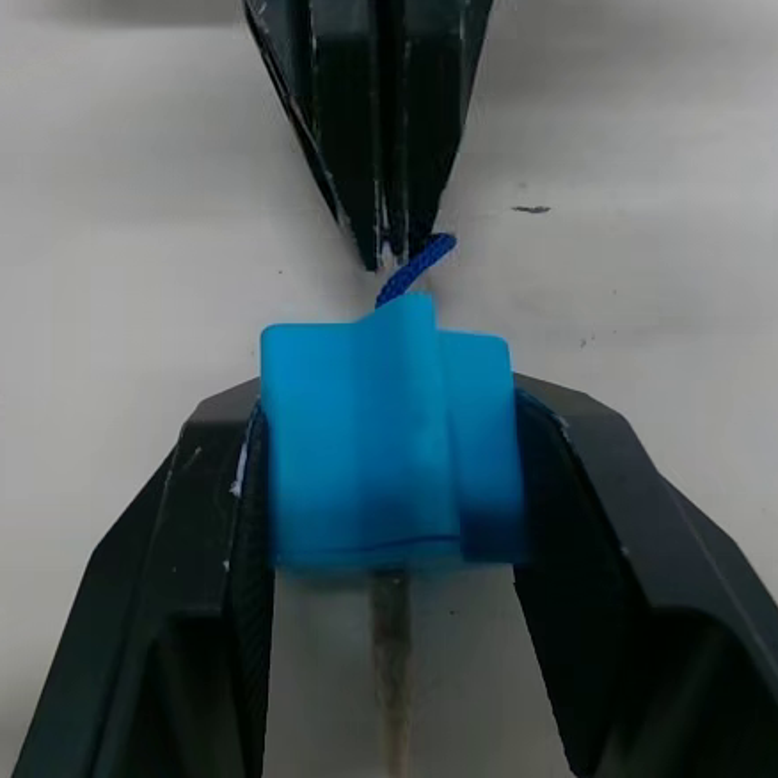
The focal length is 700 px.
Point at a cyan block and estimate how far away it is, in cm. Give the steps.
Pixel: (389, 441)
Edge pixels: (380, 305), (401, 570)
Apparent size = sqrt((401 - 380)^2 + (570 - 305)^2) = 266 px
Real size ≈ 3.1 cm
Distance from the camera = focal length * real size / apparent size = 700 * 3.1 / 266 = 8.2 cm
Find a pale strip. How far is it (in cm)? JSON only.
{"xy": [388, 643], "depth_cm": 9.0}
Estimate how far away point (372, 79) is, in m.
0.09
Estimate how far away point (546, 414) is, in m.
0.08
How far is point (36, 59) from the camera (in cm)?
13.3
